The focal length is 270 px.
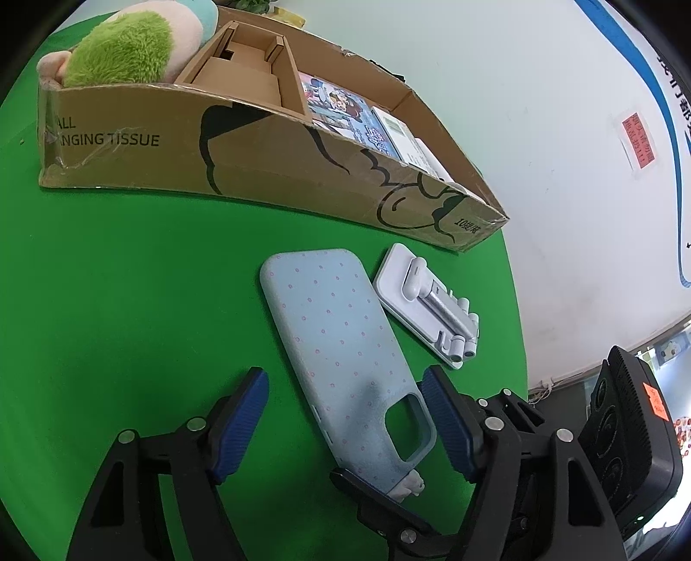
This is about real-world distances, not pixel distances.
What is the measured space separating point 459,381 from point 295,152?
0.215 metres

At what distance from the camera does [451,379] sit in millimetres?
206

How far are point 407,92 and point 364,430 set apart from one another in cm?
53.0

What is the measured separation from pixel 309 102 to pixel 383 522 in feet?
0.978

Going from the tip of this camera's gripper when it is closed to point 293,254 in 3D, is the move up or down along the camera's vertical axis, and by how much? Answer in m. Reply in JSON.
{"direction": "up", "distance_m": 0.061}

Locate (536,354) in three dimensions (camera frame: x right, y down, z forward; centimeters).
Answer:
(130.9, 37.6, 144.7)

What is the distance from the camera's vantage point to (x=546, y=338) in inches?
51.48

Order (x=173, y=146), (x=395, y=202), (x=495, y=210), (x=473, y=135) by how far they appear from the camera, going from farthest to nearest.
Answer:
(x=473, y=135)
(x=495, y=210)
(x=395, y=202)
(x=173, y=146)

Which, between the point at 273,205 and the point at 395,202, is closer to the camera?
the point at 273,205

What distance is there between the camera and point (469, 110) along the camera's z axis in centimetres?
67.3

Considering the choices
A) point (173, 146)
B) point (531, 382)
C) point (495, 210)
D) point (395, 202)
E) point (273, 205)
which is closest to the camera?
point (173, 146)

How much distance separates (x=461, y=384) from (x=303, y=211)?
19.4cm

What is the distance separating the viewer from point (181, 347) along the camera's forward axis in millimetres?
106

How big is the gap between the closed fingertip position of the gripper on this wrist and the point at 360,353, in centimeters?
1.6

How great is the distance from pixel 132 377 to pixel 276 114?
0.458ft

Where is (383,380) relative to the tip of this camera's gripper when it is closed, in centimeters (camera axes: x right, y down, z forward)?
(2.2, 1.0, 1.2)

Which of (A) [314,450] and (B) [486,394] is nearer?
(A) [314,450]

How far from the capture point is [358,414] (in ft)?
0.412

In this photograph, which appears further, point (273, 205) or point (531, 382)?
point (531, 382)

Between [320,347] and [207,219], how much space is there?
0.329 feet

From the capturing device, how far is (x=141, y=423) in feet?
0.267

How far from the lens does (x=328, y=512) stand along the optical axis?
108 mm

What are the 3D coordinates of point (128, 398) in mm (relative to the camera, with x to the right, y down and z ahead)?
(-95, 43, 82)

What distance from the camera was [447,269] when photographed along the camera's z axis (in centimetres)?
27.2

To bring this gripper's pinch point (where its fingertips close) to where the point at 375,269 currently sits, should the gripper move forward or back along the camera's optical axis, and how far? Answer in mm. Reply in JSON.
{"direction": "forward", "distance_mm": 71}

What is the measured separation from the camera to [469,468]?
61 mm

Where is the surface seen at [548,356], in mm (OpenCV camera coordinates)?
(1403, 388, 1408)
